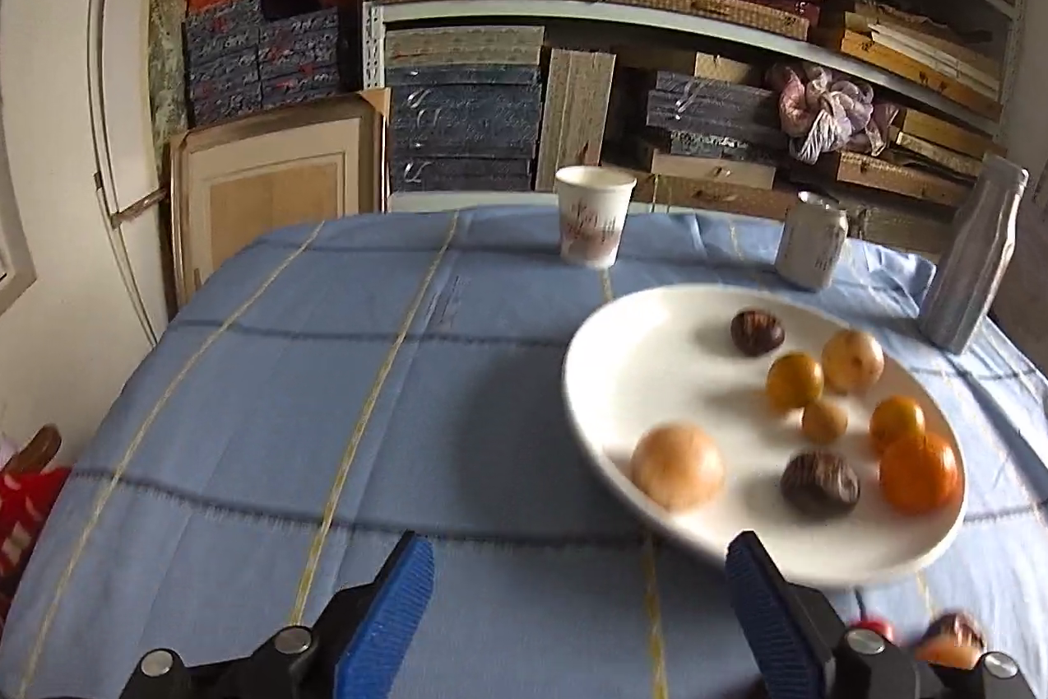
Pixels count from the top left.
direction to move the white plate at (x=644, y=356) to reach the grey bottle, left or right: right
If the robot picked up the paper cup, it would carry it to the grey bottle by moving it to the right in the frame.
Toward the paper cup, the white plate at (x=644, y=356) must move in the image in this vertical direction: up.
